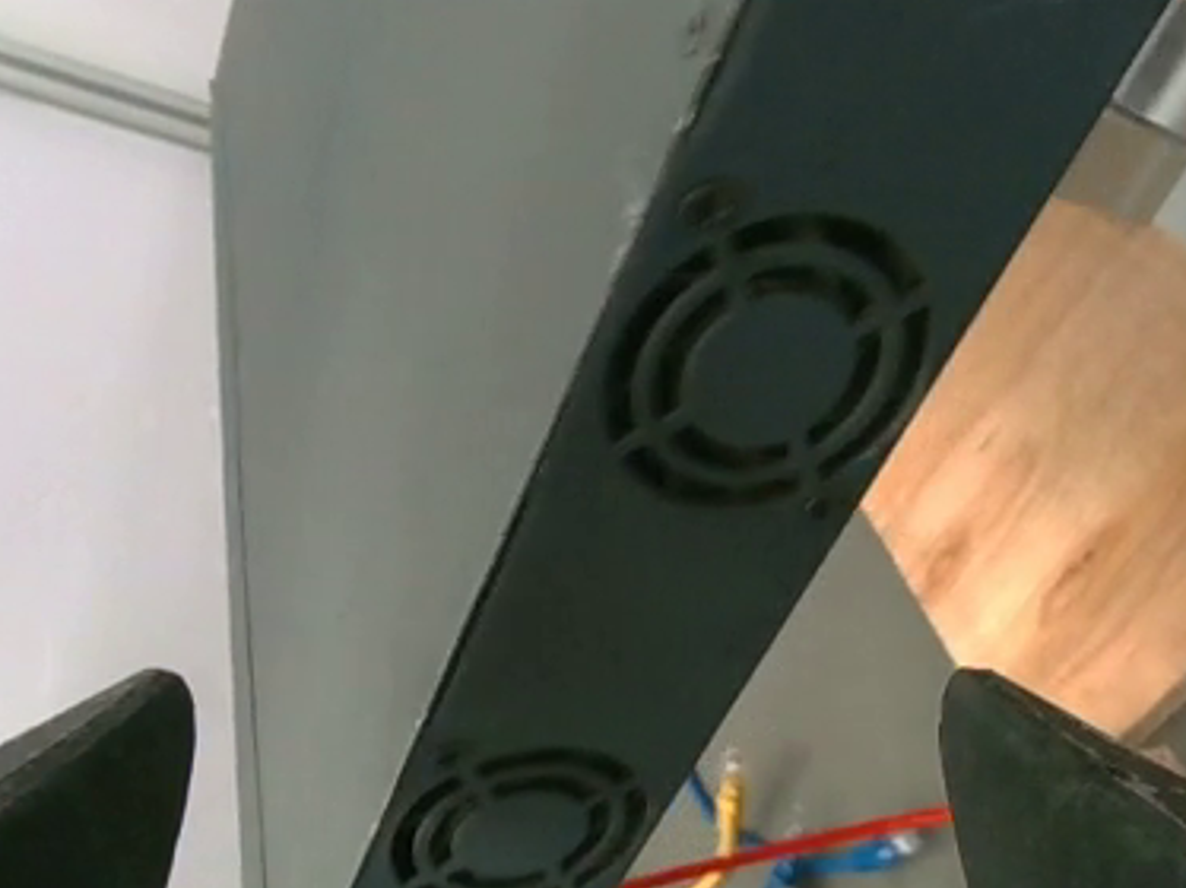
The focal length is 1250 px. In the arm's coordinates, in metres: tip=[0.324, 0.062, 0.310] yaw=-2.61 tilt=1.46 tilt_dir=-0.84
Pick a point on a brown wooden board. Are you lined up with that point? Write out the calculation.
Brown wooden board: pixel (1140, 461)
Where the gripper would land if lowered vertically: right of the picture
Offset right in the picture: about -0.102 m
Offset up in the picture: about 0.162 m
Picture right, in the arm's axes = (cos(yaw), sin(yaw)) = (cos(-2.61), sin(-2.61)) = (-0.862, -0.507)
Picture up, in the arm's axes = (-sin(yaw), cos(yaw)) = (0.507, -0.862)
Move = offset right * picture right + offset up * picture up = -0.102 * (-0.862, -0.507) + 0.162 * (0.507, -0.862) = (0.170, -0.088) m
Goal = tip + move = (0.324, 0.062) + (0.170, -0.088) = (0.494, -0.026) m
Distance to move = sqrt(0.170^2 + (-0.088)^2) = 0.191 m
Lined up (within 0.02 m)? 0.191 >= 0.02, so no
